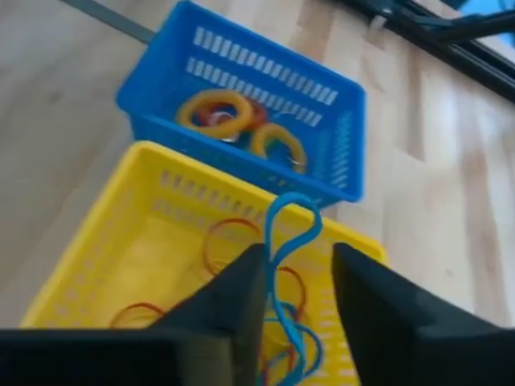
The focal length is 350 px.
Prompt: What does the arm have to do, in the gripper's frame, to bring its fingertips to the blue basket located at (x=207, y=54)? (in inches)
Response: left 2.3, up 2.7, forward 7.5

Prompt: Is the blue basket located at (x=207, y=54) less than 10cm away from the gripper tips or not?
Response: no

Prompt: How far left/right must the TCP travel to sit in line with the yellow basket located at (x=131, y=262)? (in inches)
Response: left 3.5

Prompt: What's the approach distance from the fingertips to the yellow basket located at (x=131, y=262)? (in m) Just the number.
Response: 0.075

